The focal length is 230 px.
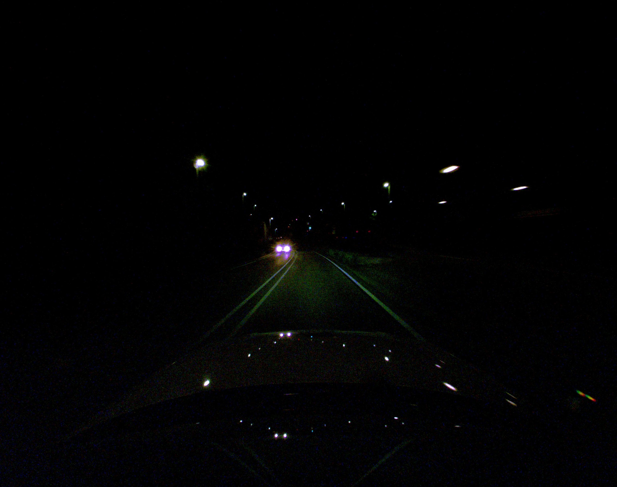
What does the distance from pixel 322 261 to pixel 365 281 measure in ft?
32.9

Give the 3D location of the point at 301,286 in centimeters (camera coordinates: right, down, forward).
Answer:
(-42, 154, 804)

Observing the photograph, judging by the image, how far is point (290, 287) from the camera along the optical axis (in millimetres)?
8028

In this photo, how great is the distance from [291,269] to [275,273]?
1773 millimetres

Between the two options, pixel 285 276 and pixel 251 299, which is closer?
pixel 251 299

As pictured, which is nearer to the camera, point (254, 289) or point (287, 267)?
point (254, 289)

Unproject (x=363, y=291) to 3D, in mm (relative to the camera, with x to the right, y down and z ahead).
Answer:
(1549, 1498, 7040)

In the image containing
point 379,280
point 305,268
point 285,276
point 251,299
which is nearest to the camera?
point 251,299

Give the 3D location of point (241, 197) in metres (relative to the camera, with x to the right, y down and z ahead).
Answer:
(-15.23, -9.51, 49.18)

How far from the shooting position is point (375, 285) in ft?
25.1

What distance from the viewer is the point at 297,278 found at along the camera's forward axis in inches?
396

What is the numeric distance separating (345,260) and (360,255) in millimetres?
2455

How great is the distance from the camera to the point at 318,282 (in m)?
8.87

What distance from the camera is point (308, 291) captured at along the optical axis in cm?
729

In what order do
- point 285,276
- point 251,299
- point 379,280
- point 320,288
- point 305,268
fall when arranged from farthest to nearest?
point 305,268 → point 285,276 → point 379,280 → point 320,288 → point 251,299

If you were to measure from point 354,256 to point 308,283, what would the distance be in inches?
283

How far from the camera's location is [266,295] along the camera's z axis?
22.5 feet

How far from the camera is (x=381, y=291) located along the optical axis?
7.01 meters

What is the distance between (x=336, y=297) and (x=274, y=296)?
1769 mm

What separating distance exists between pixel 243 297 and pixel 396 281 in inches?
195

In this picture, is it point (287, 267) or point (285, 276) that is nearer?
point (285, 276)

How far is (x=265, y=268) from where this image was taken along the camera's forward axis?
14.3 m

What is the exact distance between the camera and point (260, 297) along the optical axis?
21.7ft
